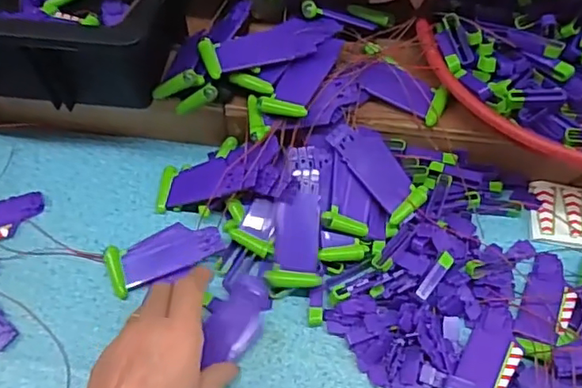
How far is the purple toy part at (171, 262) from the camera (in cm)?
44.1
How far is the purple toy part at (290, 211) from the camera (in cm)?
42.9
